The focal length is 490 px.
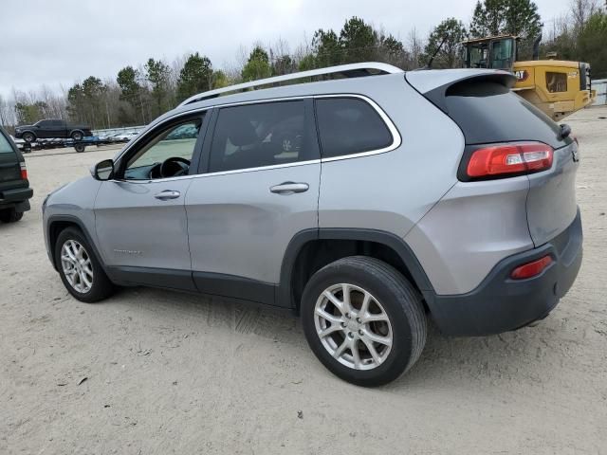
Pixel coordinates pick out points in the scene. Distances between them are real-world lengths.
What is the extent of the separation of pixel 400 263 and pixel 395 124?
82 cm

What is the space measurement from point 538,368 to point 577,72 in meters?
13.6

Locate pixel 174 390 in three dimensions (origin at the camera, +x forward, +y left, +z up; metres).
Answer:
(3.10, 0.81, -1.02)

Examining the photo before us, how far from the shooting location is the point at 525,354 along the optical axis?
320 centimetres

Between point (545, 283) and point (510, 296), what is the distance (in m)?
0.22

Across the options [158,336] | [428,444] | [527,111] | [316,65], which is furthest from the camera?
[316,65]

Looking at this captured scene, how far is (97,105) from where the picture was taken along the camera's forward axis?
66875 mm

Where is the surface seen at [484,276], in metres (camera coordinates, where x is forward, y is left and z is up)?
(2.48, -0.90, -0.24)

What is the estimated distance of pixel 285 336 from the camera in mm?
3734

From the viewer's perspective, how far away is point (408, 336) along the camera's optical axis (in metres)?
2.68

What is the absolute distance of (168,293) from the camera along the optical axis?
4.78 meters

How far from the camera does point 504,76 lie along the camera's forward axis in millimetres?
3031

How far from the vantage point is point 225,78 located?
2212 inches

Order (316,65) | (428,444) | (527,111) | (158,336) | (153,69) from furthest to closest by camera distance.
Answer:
(153,69) → (316,65) → (158,336) → (527,111) → (428,444)

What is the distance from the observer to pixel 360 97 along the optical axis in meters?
2.91

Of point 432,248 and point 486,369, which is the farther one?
point 486,369

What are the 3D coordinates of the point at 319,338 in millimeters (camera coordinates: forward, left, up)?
(3047, -96, -686)

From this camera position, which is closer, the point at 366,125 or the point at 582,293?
the point at 366,125

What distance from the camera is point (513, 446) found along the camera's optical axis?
2.40 metres

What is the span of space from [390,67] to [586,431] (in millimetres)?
2254

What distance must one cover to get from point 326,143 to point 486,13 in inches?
2112

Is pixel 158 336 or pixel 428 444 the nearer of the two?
pixel 428 444

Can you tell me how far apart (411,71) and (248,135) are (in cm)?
116
